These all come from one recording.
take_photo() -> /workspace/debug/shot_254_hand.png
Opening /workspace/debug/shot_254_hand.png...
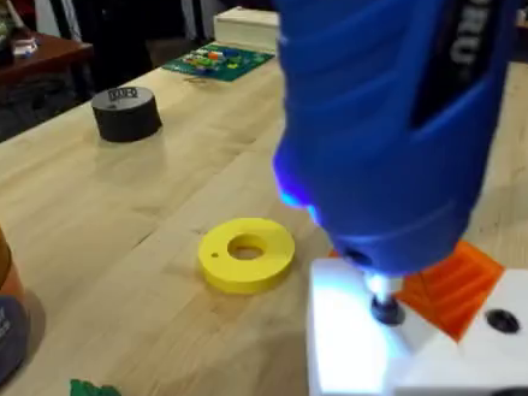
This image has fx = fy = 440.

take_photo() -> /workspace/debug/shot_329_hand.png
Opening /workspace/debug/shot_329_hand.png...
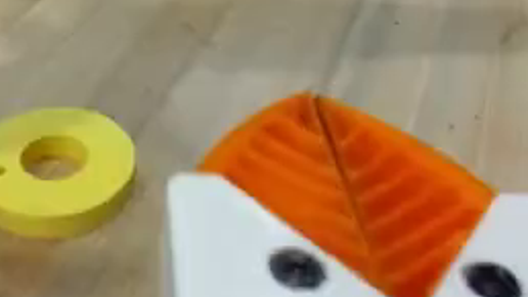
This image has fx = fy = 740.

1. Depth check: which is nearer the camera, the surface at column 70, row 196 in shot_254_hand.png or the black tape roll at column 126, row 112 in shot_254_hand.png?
The surface at column 70, row 196 in shot_254_hand.png
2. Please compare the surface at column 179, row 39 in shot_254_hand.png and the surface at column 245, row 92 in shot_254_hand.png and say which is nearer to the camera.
The surface at column 245, row 92 in shot_254_hand.png
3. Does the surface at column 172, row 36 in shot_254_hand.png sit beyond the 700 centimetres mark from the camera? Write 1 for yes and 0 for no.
0
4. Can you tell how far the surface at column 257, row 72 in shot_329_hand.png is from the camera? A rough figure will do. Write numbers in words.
Fifty centimetres
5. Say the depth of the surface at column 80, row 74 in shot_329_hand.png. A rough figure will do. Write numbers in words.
Forty-eight centimetres
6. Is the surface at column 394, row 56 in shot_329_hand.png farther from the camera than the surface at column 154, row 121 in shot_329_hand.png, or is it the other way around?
The surface at column 394, row 56 in shot_329_hand.png
